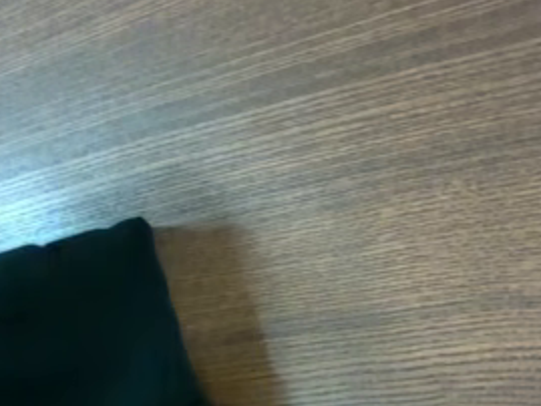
Input: Point (340, 310) is it farther from camera than point (75, 33)?
Options: No | Yes
Output: No
Input: Estimate the camera's range to point (332, 324).
Options: 0.136 m | 0.267 m
Output: 0.267 m
Input: Under 0.11 m from the camera, point (373, 358)?
Options: No | Yes
Output: No
Input: What's the 3D distance point (165, 9) to point (332, 324)?
Options: 0.295 m | 0.051 m | 0.092 m | 0.165 m
Output: 0.165 m
Input: Camera distance of point (284, 29)?
Options: 0.289 m | 0.417 m
Output: 0.289 m
Input: Say how far point (373, 358) is from point (214, 402).
Options: 0.074 m | 0.133 m
Output: 0.074 m
Input: does point (214, 402) sit further than 0.2 m away from the lens
Options: No | Yes
Output: Yes
